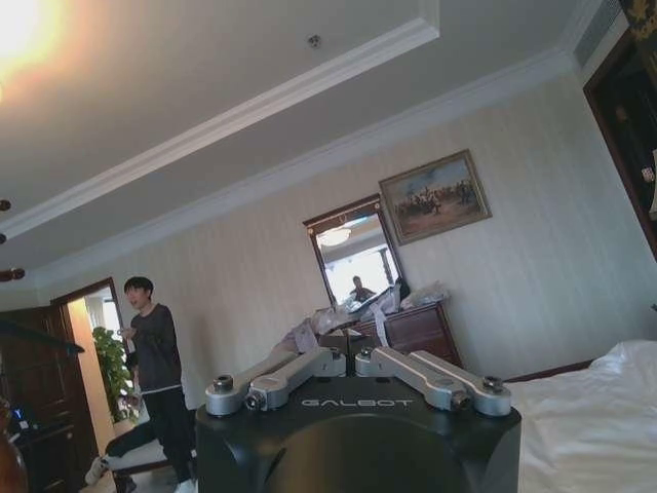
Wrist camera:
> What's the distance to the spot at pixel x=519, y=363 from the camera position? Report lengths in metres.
Looks like 3.22 meters.
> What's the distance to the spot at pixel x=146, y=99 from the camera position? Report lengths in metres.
Looks like 2.51 meters.
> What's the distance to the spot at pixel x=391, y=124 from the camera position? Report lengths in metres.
Looks like 3.62 meters.
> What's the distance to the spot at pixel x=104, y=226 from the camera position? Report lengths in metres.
Looks like 4.07 meters.
